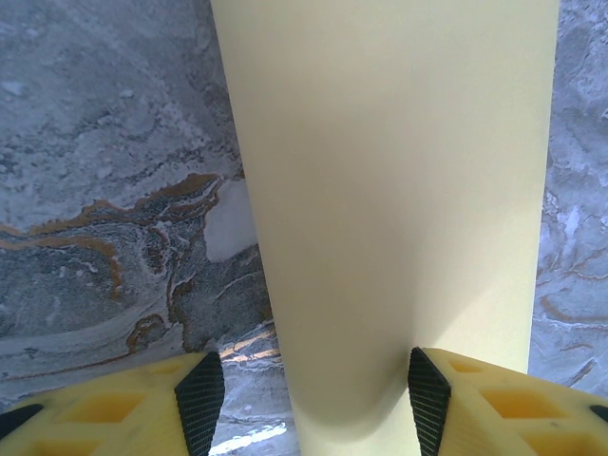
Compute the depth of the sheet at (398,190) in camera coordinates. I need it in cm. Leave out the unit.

8.9

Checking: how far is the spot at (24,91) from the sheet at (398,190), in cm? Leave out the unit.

7.6

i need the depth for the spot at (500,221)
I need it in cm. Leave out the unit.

10.5

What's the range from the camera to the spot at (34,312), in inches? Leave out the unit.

2.9

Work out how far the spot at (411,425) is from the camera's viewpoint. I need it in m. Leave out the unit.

0.117

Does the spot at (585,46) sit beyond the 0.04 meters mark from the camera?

yes

